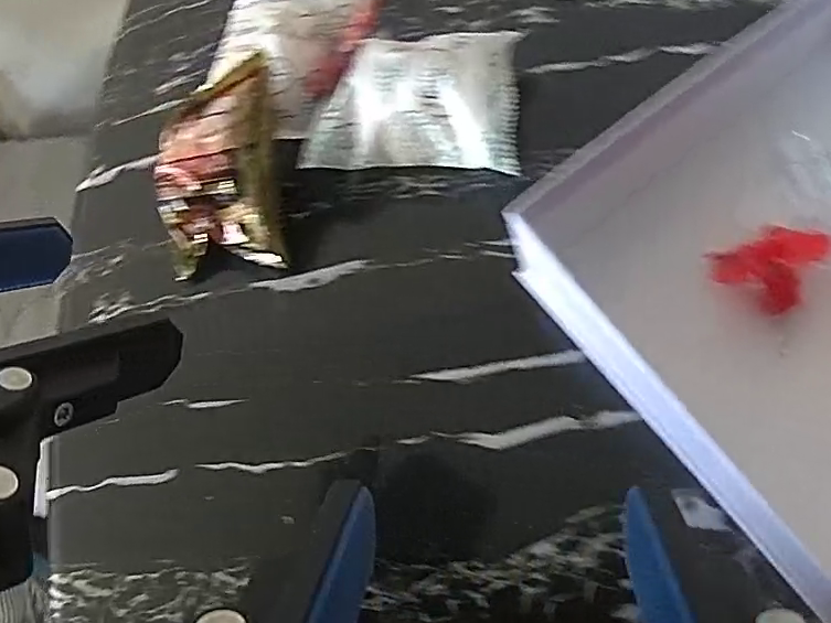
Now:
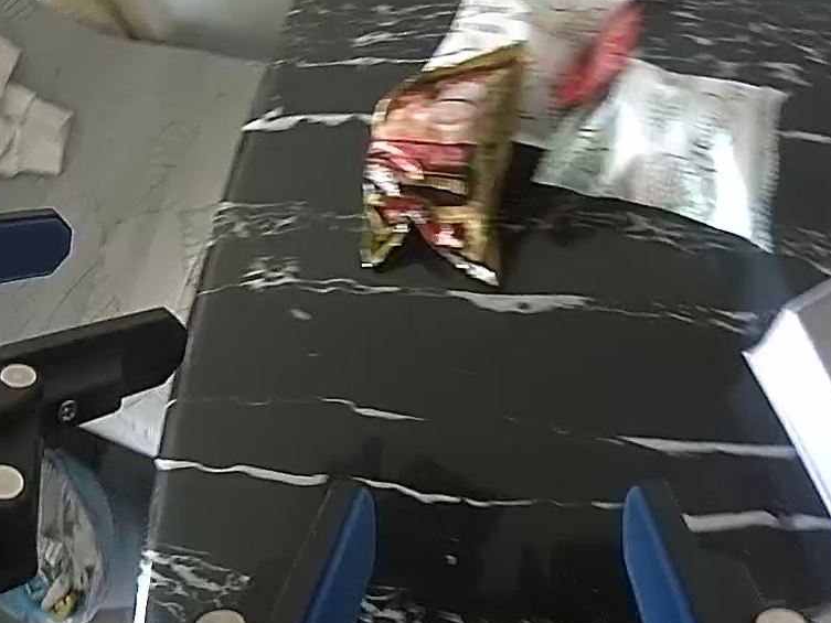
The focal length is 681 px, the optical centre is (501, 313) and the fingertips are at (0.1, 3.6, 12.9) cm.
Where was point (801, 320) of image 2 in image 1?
[528, 223]
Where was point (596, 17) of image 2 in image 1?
[343, 13]
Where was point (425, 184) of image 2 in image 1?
[203, 193]
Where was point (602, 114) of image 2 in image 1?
[340, 93]
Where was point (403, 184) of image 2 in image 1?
[187, 198]
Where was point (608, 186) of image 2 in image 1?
[366, 156]
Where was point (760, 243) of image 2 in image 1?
[508, 169]
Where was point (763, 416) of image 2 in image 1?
[545, 328]
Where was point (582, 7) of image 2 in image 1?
[328, 7]
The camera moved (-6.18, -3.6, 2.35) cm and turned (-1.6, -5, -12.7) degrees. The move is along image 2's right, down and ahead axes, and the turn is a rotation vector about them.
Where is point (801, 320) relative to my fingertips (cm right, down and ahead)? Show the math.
Match in image 1: (528, 223)
Lens distortion: too large to triangulate
Estimated depth ≈ 22.1 cm
Right of the camera ≈ 10.4 cm
Down from the camera ≈ 0.3 cm
Offset = (right, down, depth) − fingertips = (10.4, 0.3, 22.1) − (0.1, 3.6, 12.9) = (10.3, -3.3, 9.2) cm
If I closed now, would that point be between the fingertips? no
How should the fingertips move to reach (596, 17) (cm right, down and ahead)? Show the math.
Match in image 1: (343, 13)
Lens distortion: too large to triangulate
Estimated depth ≈ 29.8 cm
Right of the camera ≈ 4.5 cm
Down from the camera ≈ -14.0 cm
Offset = (right, down, depth) − fingertips = (4.5, -14.0, 29.8) − (0.1, 3.6, 12.9) = (4.4, -17.6, 16.9) cm
If I closed now, would that point be between the fingertips? no
